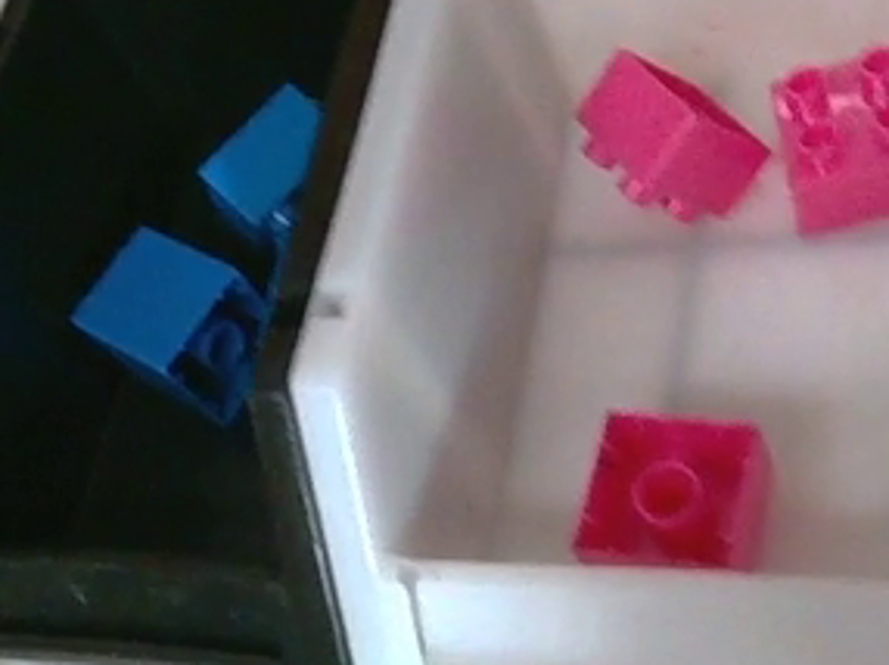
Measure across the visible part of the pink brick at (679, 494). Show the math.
Real size ≈ 3.5 cm
Edges: (588, 485), (767, 504)
Size in pixels = √((767 − 588)² + (504 − 485)²) = 180 px
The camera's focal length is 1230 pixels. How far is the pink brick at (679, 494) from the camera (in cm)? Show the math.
Distance = focal length × real size / size in pixels = 1230 × 3.5 / 180 = 23.9 cm
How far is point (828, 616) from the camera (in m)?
0.20
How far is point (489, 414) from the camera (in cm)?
27.3
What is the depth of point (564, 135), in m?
0.32
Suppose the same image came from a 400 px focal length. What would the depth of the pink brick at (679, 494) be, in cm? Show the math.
Distance = focal length × real size / size in pixels = 400 × 3.5 / 180 = 7.8 cm
